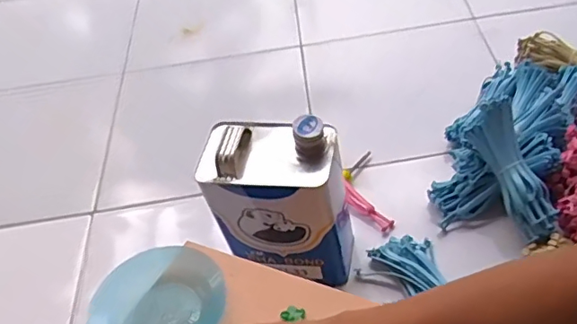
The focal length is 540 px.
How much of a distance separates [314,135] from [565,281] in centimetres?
39.3

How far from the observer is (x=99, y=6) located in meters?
1.56

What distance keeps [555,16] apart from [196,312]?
3.427ft

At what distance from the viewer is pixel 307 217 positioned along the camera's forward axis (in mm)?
678

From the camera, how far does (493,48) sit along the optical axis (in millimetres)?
1174

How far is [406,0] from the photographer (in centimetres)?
148.8

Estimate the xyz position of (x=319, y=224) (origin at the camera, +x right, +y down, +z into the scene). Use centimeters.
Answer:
(4.2, 8.1, 68.4)

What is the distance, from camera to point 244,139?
0.71 meters

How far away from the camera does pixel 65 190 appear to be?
1.50 meters

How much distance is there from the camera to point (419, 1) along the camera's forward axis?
1.49 metres

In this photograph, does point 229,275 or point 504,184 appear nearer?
point 229,275

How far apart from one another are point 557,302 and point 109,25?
1.51 meters

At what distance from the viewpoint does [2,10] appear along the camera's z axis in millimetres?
1538

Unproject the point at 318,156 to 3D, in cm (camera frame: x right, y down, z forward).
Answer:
(3.9, -0.5, 66.4)

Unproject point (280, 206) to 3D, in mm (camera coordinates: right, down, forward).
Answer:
(-7, 57, 673)

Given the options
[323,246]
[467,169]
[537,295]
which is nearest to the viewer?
[537,295]

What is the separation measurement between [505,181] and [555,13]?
60.4cm

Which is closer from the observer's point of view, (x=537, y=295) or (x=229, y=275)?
(x=537, y=295)

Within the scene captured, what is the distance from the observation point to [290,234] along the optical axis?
71.6cm

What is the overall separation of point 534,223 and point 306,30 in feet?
3.68

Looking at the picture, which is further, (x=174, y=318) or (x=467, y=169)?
(x=467, y=169)

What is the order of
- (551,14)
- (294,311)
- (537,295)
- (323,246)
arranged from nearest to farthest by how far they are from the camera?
1. (537,295)
2. (294,311)
3. (323,246)
4. (551,14)

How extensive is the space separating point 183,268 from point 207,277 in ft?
0.09
